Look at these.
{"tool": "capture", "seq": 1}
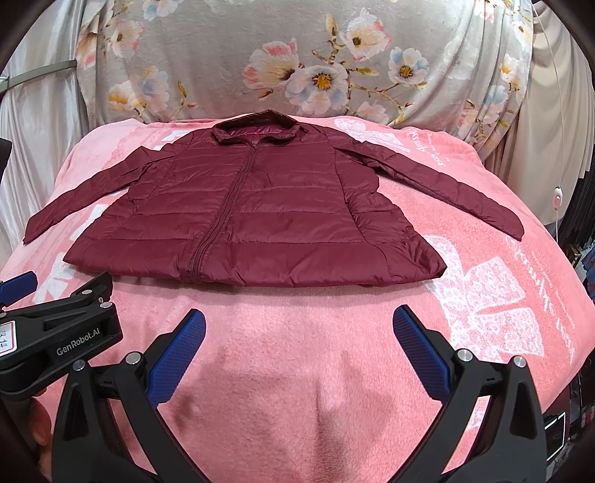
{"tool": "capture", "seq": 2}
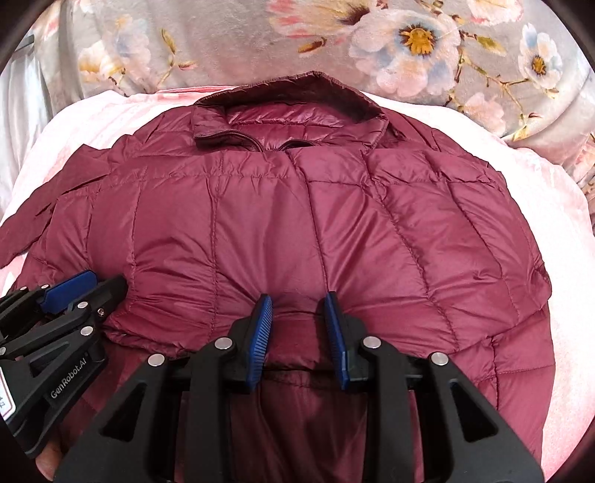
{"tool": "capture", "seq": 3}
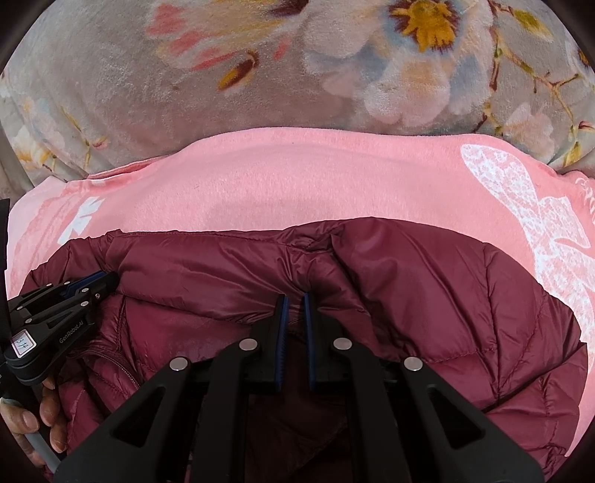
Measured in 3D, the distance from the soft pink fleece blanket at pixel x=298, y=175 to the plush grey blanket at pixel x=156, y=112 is 200 mm.
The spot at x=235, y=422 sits 43 mm from the camera.
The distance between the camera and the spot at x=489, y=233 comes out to 128 mm.
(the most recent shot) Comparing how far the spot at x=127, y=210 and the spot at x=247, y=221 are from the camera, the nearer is the spot at x=247, y=221.
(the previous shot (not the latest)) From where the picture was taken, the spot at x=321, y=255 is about 126 mm away.
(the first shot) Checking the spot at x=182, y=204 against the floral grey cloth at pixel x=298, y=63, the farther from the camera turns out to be the floral grey cloth at pixel x=298, y=63.
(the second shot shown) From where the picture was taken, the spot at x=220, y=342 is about 74 mm away.
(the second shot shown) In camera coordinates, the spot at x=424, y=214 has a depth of 144 mm.
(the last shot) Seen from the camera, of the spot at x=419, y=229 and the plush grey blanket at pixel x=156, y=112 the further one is the plush grey blanket at pixel x=156, y=112.
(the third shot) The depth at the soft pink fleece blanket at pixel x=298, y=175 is 179 mm.
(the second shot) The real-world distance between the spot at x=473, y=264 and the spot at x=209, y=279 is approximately 164 mm.
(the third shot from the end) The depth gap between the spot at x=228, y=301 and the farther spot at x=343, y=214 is 85 mm.
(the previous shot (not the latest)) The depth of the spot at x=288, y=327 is 106 mm.
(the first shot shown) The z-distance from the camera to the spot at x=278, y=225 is 266 mm.
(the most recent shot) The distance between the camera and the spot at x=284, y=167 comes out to 187 mm.
